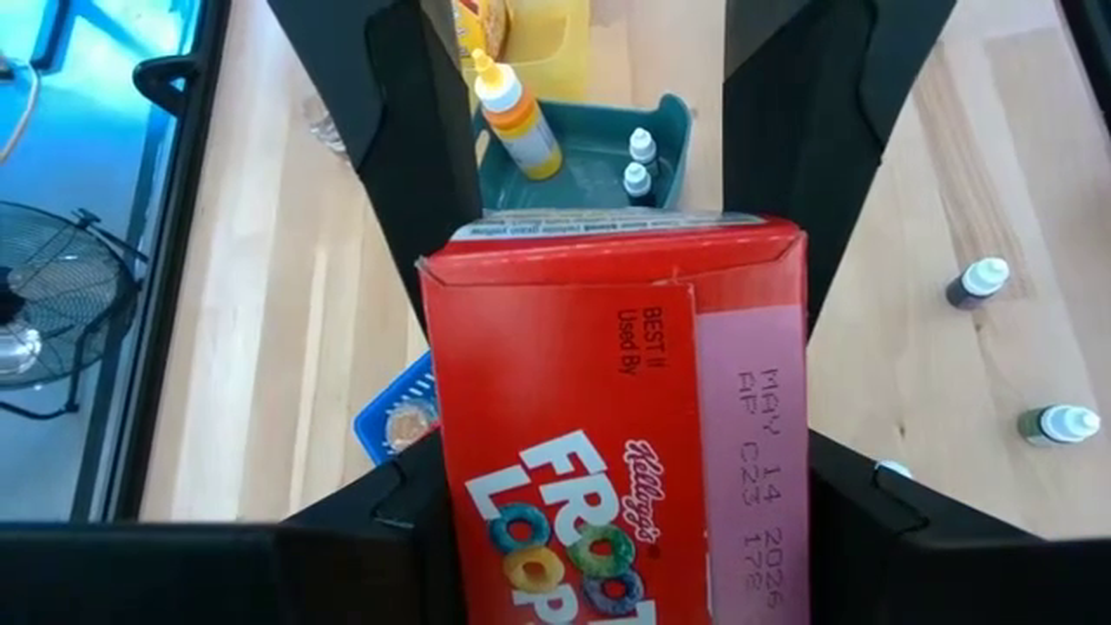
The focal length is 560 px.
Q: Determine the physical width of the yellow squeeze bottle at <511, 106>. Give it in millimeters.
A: 35 millimeters
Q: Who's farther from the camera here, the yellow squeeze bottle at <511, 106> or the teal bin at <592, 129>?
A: the teal bin
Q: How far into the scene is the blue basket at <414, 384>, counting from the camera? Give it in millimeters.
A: 363 millimeters
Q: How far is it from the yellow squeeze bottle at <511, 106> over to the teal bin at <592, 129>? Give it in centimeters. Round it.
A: 8 centimeters
